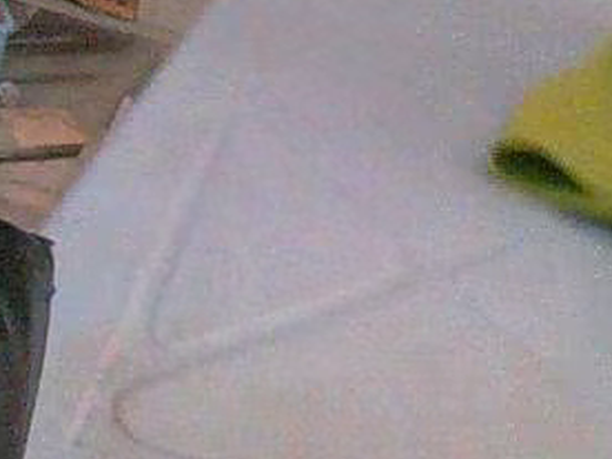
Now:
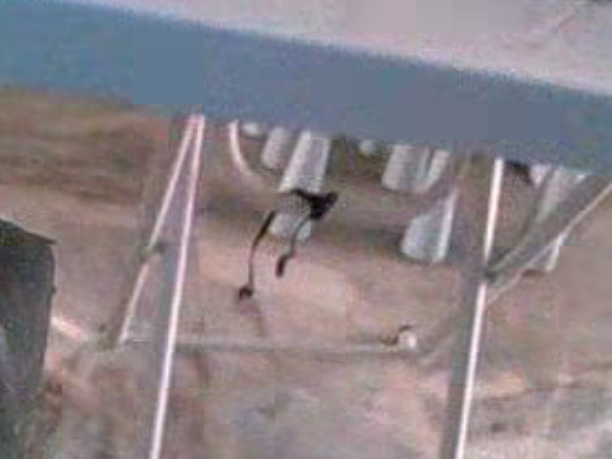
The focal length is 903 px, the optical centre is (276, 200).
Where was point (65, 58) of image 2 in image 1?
out of view
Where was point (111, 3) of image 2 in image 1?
out of view
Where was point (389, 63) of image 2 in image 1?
out of view
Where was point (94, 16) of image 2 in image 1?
out of view
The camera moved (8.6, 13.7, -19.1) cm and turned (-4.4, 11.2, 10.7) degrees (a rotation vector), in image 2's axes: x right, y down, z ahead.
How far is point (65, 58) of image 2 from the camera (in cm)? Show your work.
In image 1: out of view, so can't triangulate
Estimated depth ~ 32.7 cm
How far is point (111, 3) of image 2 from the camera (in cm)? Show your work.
In image 1: out of view, so can't triangulate
Estimated depth ~ 32.3 cm
